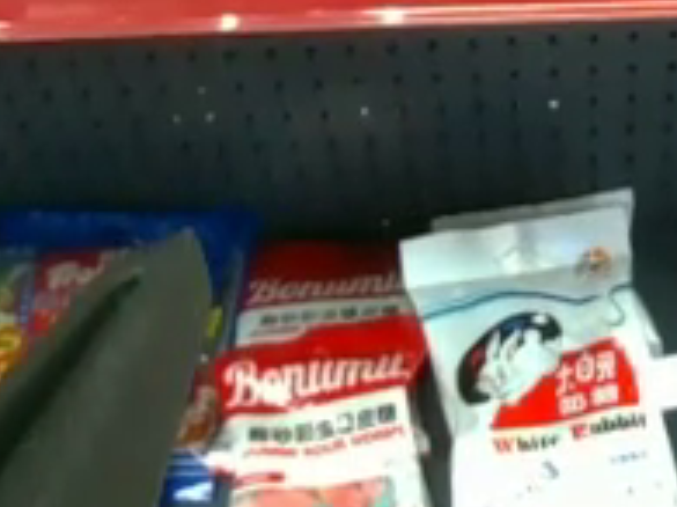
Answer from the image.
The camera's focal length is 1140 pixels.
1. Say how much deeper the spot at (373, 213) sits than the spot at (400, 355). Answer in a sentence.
The front-to-back separation from the spot at (400, 355) back to the spot at (373, 213) is 138 mm.
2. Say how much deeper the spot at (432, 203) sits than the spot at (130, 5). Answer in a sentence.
The front-to-back separation from the spot at (130, 5) back to the spot at (432, 203) is 466 mm.
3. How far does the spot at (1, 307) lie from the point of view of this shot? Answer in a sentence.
Judging by eye, the spot at (1, 307) is 767 mm from the camera.
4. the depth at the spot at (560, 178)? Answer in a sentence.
The z-distance from the camera to the spot at (560, 178) is 773 mm.
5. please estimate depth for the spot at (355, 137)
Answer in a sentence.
From the viewpoint of this photo, the spot at (355, 137) is 770 mm away.
